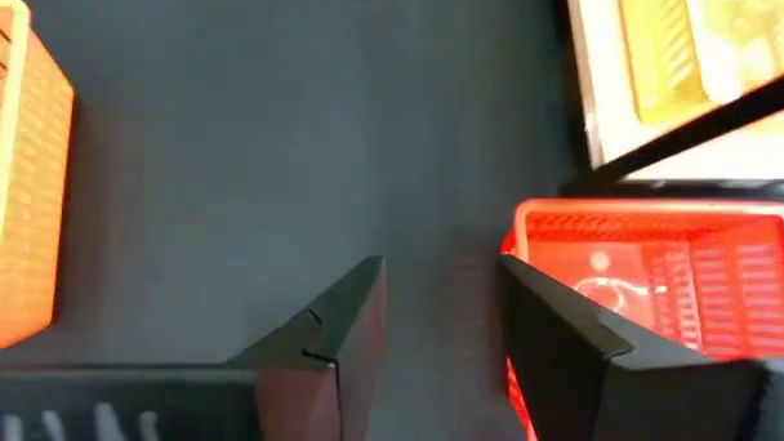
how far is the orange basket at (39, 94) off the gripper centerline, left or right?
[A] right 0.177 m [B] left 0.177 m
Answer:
B
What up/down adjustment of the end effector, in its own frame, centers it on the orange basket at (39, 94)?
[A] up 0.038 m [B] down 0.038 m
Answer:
A
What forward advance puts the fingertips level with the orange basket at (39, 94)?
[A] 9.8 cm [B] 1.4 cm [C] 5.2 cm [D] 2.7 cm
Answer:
A
